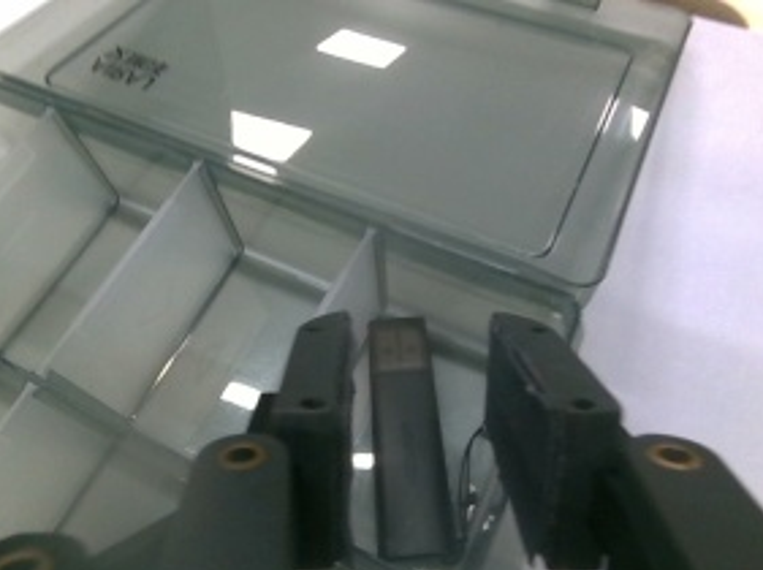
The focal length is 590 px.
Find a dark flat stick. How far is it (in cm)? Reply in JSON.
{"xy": [411, 435], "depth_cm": 14.3}
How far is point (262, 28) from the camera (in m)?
0.221
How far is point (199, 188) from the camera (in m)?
0.148
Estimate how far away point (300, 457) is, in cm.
7.3
